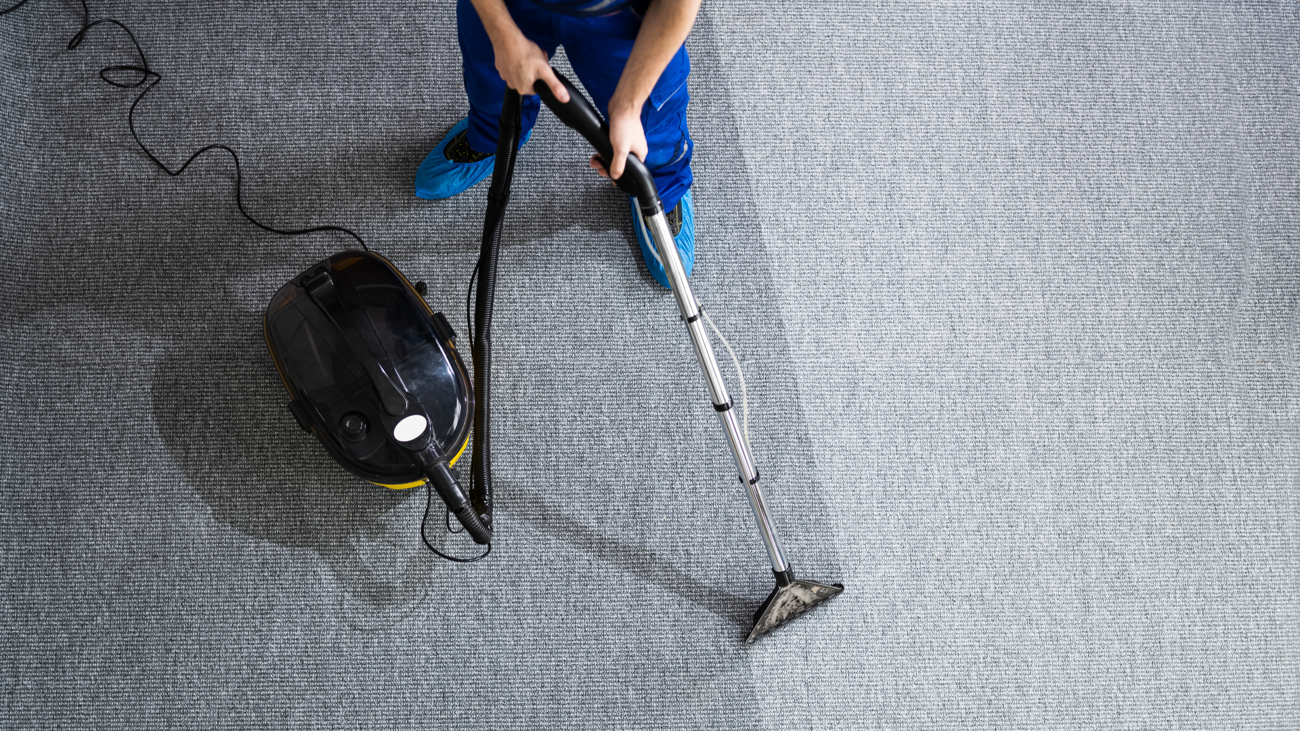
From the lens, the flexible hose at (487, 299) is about 5 ft away.
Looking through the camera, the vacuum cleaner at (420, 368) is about 5 ft away.
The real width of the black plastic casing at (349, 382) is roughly 1 ft.
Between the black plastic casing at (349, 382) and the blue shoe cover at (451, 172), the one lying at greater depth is the blue shoe cover.
